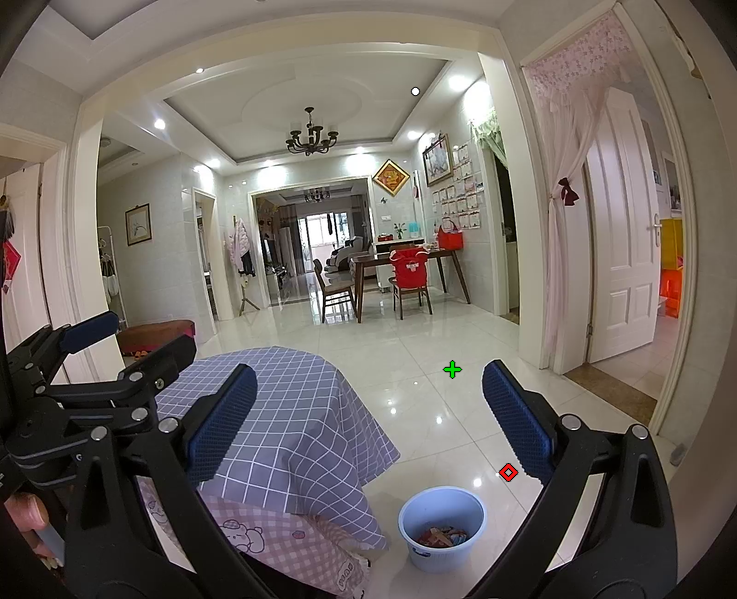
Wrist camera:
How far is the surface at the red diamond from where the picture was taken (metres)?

Roughly 0.97 meters

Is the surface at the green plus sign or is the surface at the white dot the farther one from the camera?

The surface at the white dot

